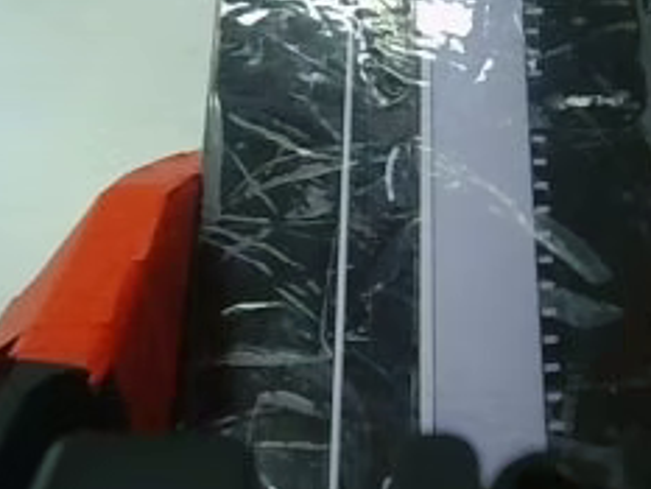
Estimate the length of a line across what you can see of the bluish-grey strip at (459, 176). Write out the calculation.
True span ~ 1.4 cm
Opposite edges: (419, 177), (531, 176)
Span in the image = sqrt((531 - 419)**2 + (177 - 176)**2) = 112 px
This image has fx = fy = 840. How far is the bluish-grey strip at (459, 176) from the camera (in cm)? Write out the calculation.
Distance = focal length * true span / span in the image = 840 * 1.4 / 112 = 10.5 cm
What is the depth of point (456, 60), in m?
0.116
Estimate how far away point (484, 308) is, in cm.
10.1
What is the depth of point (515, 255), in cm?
10.4
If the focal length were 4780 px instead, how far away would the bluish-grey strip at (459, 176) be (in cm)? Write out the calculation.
Distance = focal length * true span / span in the image = 4780 * 1.4 / 112 = 59.8 cm
